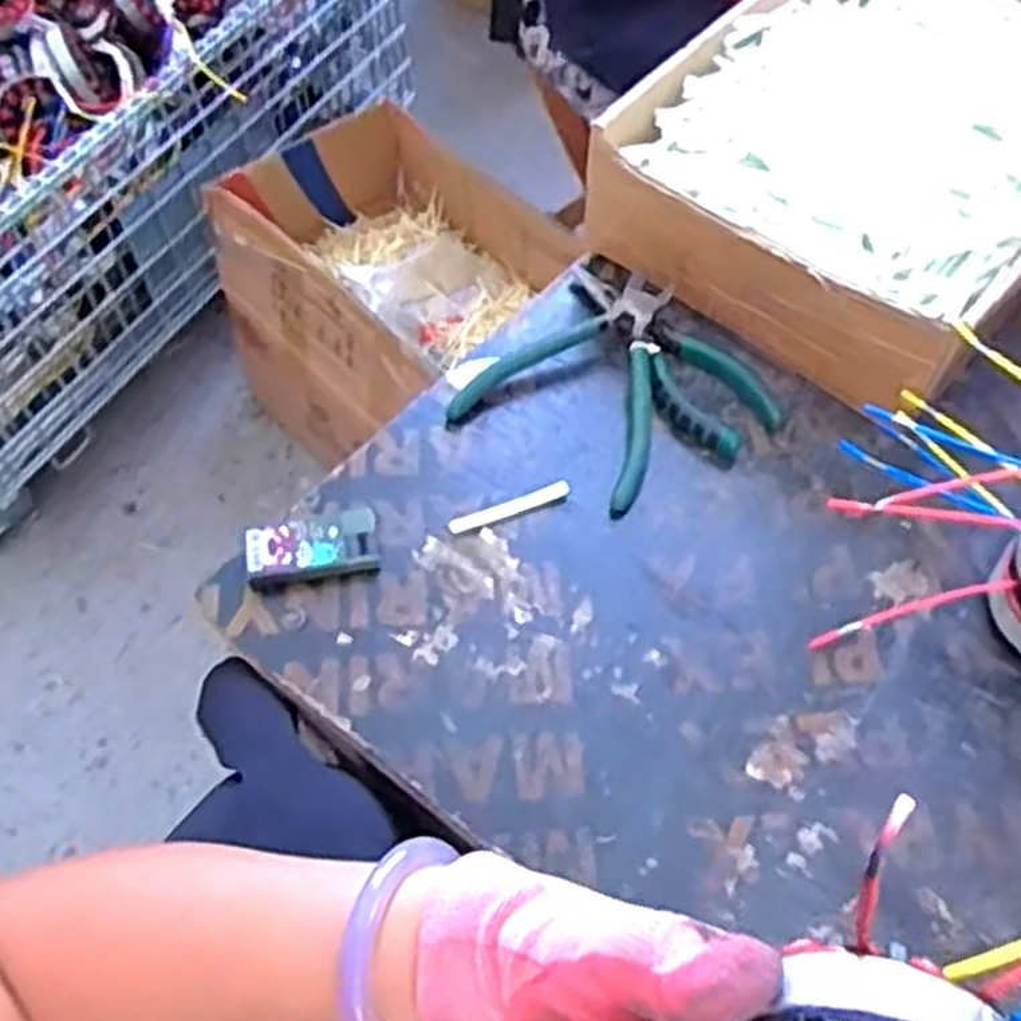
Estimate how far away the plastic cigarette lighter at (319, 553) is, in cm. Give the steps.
Endpoints: (244, 560), (376, 538)
Actual size ≈ 6.9 cm
Size in pixels = √((376 − 244)² + (560 − 538)²) = 134 px
Focal length ≈ 1070 px
Distance = focal length × actual size ÷ size in pixels = 1070 × 6.9 ÷ 134 = 55.1 cm
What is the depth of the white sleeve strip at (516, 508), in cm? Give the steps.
Endpoints: (448, 531), (569, 487)
Actual size ≈ 6.9 cm
Size in pixels = √((569 − 448)² + (531 − 487)²) = 129 px
Distance = focal length × actual size ÷ size in pixels = 1070 × 6.9 ÷ 129 = 57.2 cm
